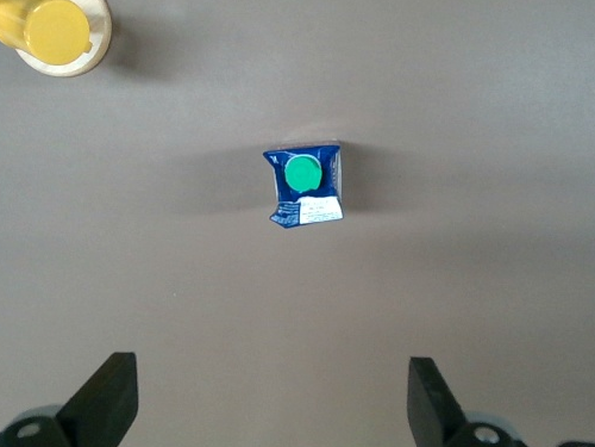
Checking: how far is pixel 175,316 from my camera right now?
~0.667 meters
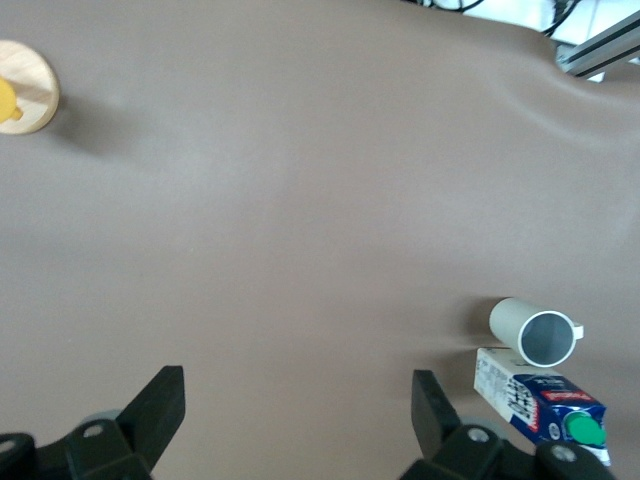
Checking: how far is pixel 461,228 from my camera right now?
~0.622 meters
